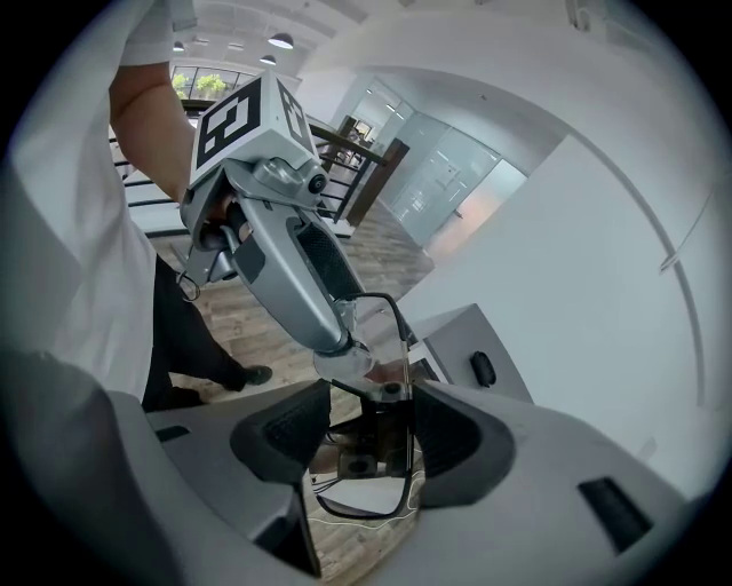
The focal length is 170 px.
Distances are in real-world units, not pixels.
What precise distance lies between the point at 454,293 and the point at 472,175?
2701 mm

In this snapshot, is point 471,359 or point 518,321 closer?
point 471,359

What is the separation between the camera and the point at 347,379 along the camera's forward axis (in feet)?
0.33

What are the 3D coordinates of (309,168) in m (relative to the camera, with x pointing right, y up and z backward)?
(-0.045, 0.093, -0.111)

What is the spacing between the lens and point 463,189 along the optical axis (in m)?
2.65

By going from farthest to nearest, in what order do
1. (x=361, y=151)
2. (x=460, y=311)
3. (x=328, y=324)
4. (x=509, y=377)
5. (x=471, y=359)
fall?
(x=361, y=151) → (x=460, y=311) → (x=509, y=377) → (x=471, y=359) → (x=328, y=324)

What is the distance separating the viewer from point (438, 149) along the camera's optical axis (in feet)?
9.05

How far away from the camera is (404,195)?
3.51 m

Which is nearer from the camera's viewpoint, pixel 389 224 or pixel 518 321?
pixel 518 321

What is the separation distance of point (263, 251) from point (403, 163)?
4479 mm

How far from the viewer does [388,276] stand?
215.9 centimetres

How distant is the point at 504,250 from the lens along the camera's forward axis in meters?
0.97

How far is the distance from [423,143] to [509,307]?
12.581 feet

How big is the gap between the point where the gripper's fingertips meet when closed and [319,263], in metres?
0.11

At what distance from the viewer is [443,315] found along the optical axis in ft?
4.50

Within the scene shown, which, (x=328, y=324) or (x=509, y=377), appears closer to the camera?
(x=328, y=324)

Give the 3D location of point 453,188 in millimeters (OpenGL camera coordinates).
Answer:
(1598, 1962, -2775)

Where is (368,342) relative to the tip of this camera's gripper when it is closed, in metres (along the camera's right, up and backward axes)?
(0.007, 0.021, -0.001)

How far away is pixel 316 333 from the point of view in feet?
0.30

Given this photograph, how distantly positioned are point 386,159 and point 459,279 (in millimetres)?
1465

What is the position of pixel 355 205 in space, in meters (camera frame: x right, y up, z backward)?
(-0.168, 1.084, -2.014)

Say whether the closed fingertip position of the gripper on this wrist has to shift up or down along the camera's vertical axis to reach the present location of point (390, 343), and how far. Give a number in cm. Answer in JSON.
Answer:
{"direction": "up", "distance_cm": 2.0}

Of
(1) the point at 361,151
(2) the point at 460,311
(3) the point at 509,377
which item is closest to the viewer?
(3) the point at 509,377

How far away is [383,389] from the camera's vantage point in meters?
0.09

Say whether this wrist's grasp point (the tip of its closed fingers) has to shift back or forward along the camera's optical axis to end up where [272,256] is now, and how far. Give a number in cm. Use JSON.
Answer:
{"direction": "back", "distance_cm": 2.8}

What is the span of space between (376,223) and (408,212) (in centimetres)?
106.5

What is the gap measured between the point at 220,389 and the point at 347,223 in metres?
2.12
